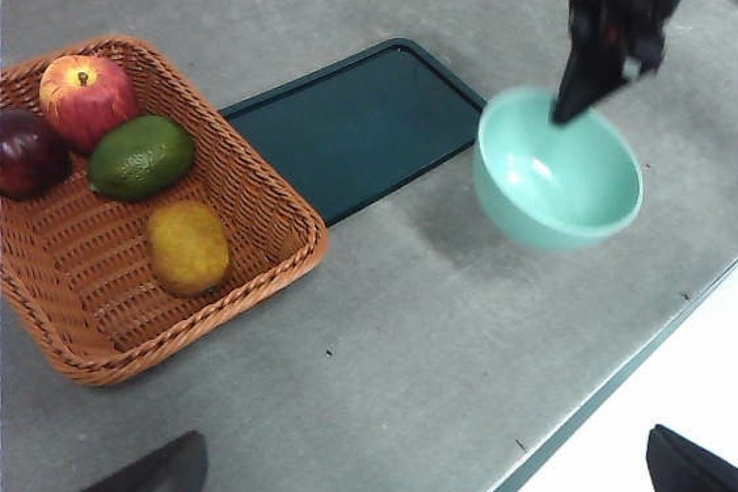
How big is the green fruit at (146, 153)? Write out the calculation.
True size ≈ 8.3 cm
Edge pixels: (91, 188), (184, 130)
Size in pixels = √((184 − 91)² + (188 − 130)²) = 110 px
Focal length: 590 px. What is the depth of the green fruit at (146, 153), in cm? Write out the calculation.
Distance from the camera = focal length × true size / size in pixels = 590 × 8.3 / 110 = 44.5 cm
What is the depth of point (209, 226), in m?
0.432
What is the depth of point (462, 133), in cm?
60.0
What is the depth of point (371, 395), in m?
0.439
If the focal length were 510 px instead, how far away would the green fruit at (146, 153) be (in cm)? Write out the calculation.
Distance from the camera = focal length × true size / size in pixels = 510 × 8.3 / 110 = 38.5 cm
